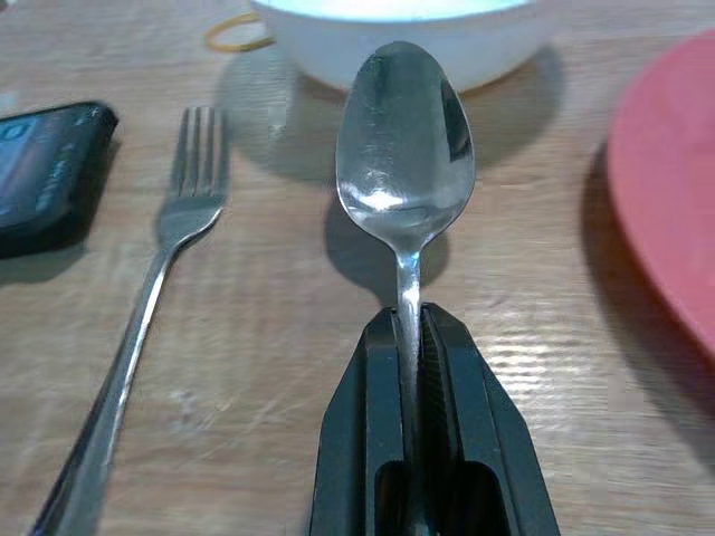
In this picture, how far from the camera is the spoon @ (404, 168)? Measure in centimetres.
12.1 cm
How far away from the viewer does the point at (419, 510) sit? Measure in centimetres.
8.0 cm
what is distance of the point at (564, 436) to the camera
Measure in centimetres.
10.9 cm
